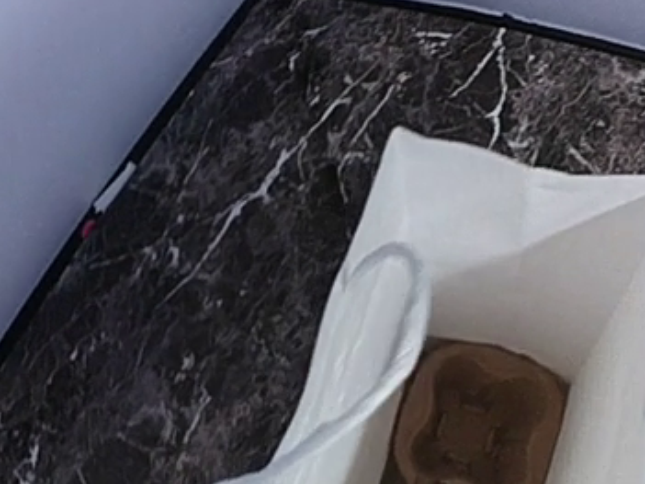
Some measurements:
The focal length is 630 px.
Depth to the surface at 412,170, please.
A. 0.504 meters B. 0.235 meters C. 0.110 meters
B. 0.235 meters
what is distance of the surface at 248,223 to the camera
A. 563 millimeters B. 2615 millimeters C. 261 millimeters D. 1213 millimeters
A. 563 millimeters
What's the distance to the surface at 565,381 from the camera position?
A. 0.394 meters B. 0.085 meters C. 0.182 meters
A. 0.394 meters
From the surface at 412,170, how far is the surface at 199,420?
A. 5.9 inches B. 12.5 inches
B. 12.5 inches
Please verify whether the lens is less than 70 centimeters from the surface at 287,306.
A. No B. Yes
B. Yes
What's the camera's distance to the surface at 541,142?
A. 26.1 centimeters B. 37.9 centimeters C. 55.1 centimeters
C. 55.1 centimeters
